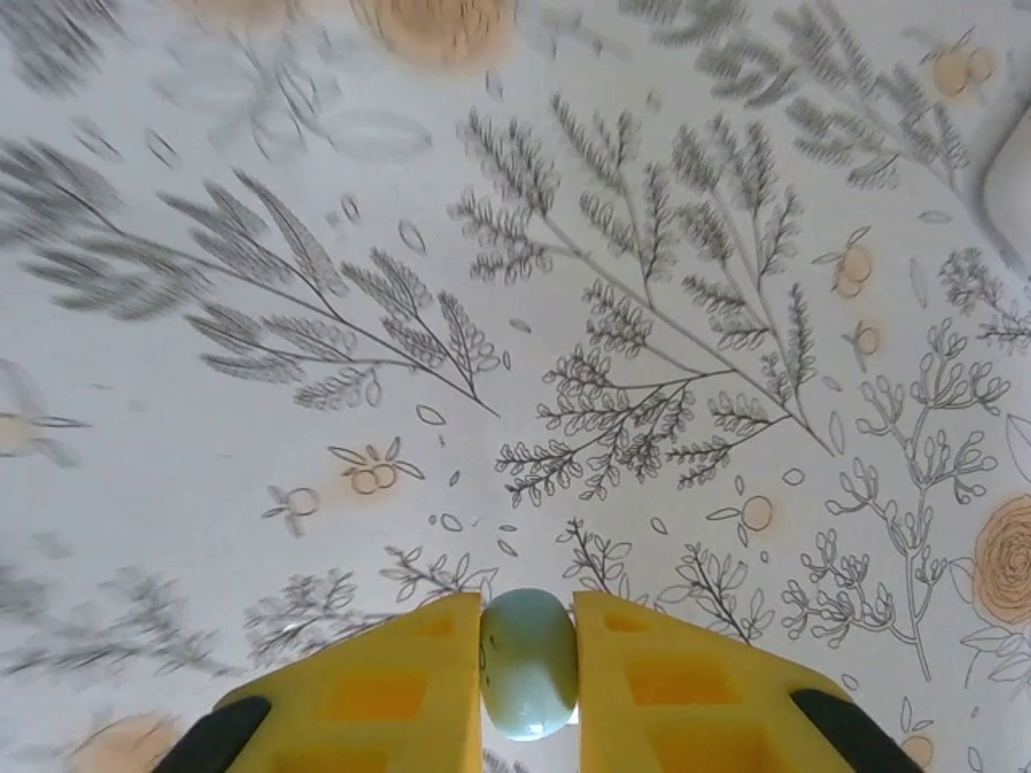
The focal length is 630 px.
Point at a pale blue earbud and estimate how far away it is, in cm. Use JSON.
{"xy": [529, 664], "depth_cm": 8.2}
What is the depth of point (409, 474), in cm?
13.2
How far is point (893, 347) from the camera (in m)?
0.168
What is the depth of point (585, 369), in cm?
14.2
